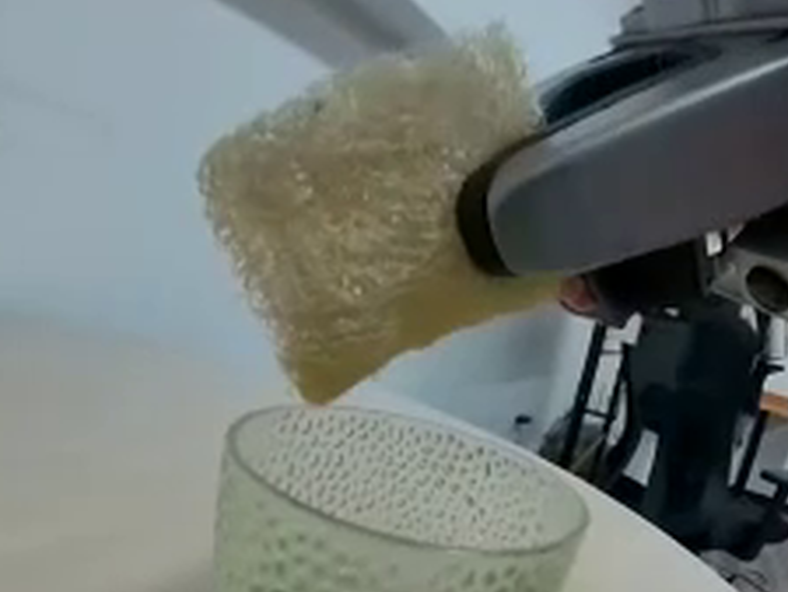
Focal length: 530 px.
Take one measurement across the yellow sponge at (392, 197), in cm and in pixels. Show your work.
Actual size ≈ 5.7 cm
Edge pixels: (336, 76), (454, 330)
Size in the image = √((454 - 336)² + (330 - 76)²) = 280 px
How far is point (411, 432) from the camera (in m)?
0.129
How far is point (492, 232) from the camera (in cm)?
9.8
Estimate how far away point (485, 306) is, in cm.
11.4
